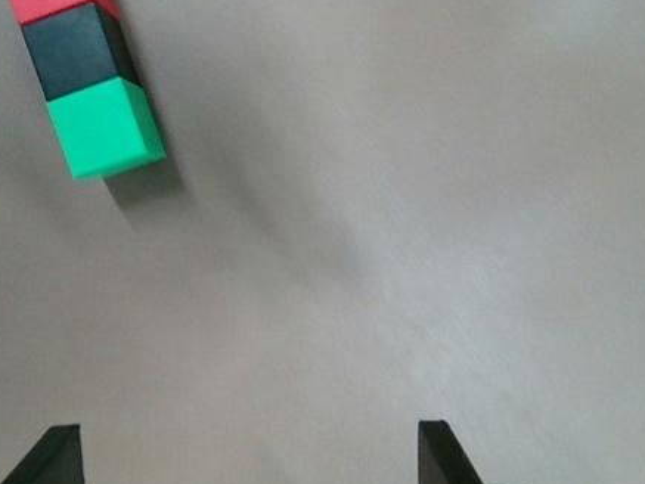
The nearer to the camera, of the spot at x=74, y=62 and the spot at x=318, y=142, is the spot at x=74, y=62.
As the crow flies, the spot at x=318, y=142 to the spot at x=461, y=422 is 16.0 centimetres.
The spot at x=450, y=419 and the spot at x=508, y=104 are 16.1 centimetres apart.
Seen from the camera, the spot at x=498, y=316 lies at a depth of 29.3 centimetres.
